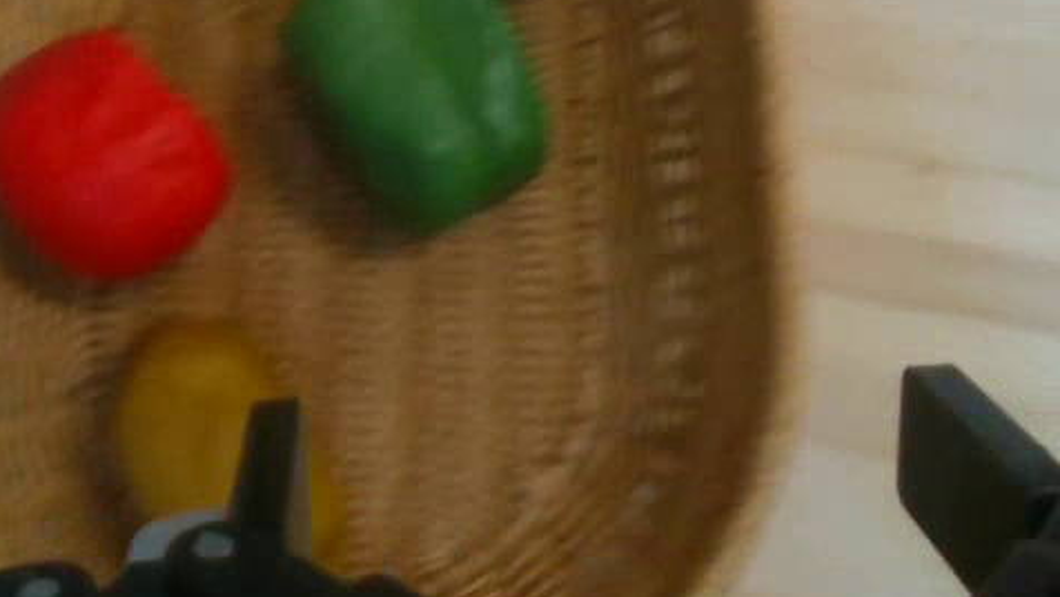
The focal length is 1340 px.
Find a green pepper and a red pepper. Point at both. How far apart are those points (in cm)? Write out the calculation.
Green pepper: at (404, 45), depth ~ 39.2 cm
Red pepper: at (103, 165), depth ~ 38.8 cm
Offset in the image plane ~ 9.4 cm
Depth offset = 39.2 - 38.8 = 0.4 cm
Straight-line distance = sqrt(offset in the image plane**2 + depth offset**2) = sqrt(9.4**2 + 0.4**2) = 9.4 cm
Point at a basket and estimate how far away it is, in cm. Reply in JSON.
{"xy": [542, 388], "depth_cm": 42.1}
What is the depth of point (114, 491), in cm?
42.1
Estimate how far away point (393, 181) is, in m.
0.395
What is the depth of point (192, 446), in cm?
36.7
